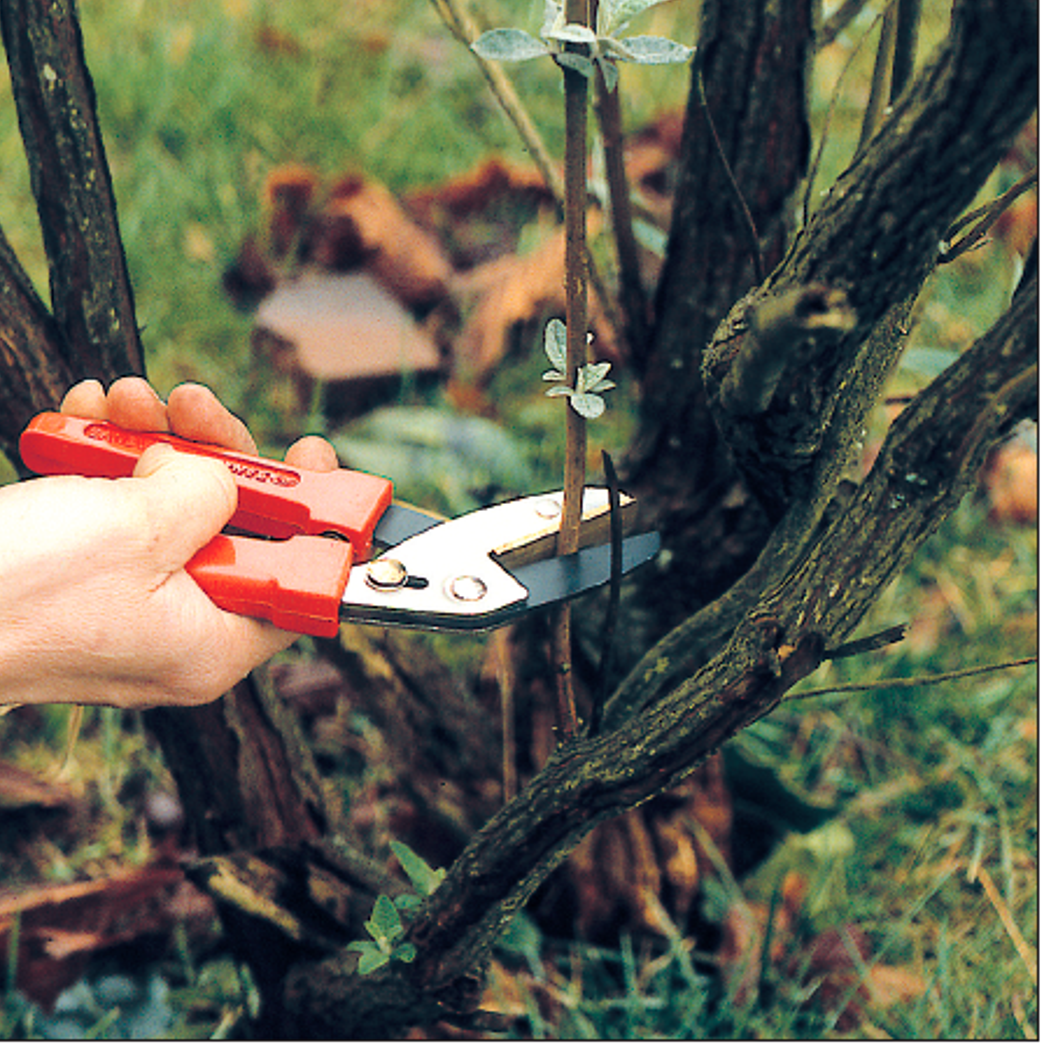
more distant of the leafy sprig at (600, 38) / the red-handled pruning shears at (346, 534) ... the red-handled pruning shears
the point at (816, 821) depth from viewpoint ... 0.765 m
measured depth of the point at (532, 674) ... 0.776 m
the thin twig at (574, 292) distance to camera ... 0.536 m
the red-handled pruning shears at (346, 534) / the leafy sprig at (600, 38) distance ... 0.212 m
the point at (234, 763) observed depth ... 0.695 m
